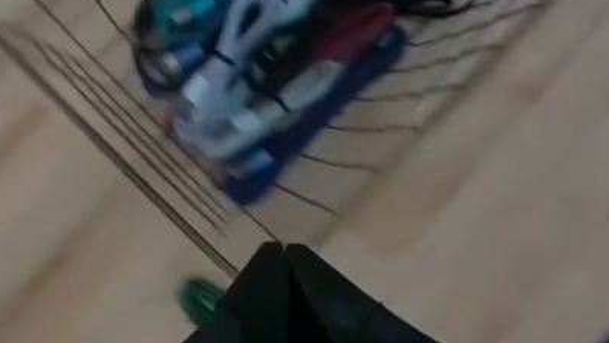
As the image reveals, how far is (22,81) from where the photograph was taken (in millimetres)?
335

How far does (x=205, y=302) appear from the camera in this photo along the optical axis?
1.121ft

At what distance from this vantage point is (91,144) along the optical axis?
0.339 meters

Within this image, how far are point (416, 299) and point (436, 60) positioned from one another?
17.5cm

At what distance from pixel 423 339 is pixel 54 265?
329 millimetres

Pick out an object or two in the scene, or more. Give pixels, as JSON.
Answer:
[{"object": "green cable", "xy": [205, 297]}]

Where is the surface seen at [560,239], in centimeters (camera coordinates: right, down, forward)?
(18.5, 5.0, 38.4)

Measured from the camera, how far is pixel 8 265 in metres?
0.325

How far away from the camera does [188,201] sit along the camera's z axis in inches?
13.64

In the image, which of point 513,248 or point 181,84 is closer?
point 181,84

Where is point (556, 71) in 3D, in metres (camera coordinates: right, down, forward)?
(0.184, -0.074, 0.392)

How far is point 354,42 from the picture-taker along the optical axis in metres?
0.348

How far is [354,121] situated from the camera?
0.368 m

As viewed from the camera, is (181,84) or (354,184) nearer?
(181,84)

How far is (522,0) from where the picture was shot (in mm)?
393

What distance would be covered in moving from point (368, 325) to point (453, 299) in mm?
324

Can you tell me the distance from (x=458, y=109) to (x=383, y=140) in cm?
6.0

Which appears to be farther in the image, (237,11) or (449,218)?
(449,218)
